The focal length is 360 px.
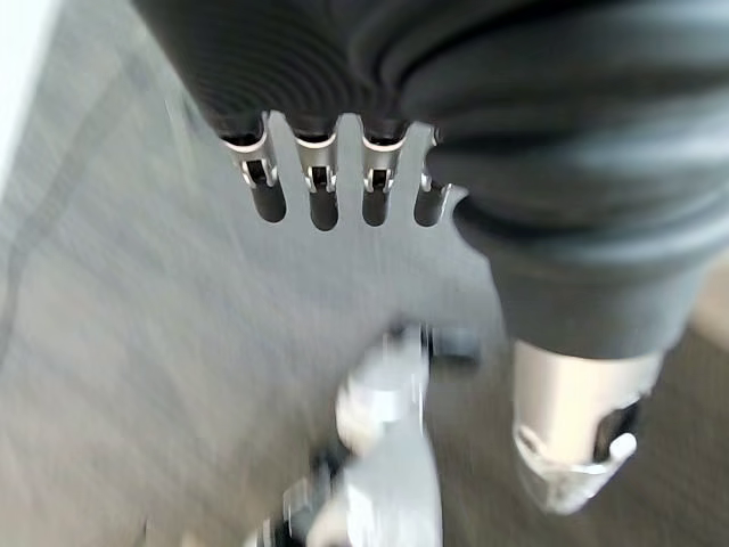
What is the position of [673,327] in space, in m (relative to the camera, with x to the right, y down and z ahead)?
(0.068, 0.008, 0.081)

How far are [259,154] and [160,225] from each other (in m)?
0.936

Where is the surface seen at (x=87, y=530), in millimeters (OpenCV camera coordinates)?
(-792, 658, 984)

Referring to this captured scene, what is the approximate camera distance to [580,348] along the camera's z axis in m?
0.079

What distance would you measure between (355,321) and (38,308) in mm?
982

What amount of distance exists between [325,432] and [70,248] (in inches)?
35.00

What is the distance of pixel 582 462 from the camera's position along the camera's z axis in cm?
13.9

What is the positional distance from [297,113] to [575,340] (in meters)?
0.082

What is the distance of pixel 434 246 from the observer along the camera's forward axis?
2.358ft

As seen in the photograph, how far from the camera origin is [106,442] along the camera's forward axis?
0.969 metres

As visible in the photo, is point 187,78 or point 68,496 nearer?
point 187,78

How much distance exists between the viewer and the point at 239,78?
7.2 cm

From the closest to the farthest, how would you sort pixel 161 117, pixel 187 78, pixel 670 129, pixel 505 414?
pixel 670 129, pixel 187 78, pixel 505 414, pixel 161 117

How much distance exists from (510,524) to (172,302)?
909 mm

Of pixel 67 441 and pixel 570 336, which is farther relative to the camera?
pixel 67 441

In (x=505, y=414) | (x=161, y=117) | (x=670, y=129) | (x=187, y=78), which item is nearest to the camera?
(x=670, y=129)

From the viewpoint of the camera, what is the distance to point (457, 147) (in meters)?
0.065

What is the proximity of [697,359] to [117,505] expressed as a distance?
1.367m

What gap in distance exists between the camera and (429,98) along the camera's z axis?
0.061 meters

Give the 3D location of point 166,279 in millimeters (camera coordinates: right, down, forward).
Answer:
(-523, -36, 912)

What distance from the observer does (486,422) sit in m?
0.699

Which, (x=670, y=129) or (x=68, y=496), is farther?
(x=68, y=496)

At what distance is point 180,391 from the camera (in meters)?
0.906
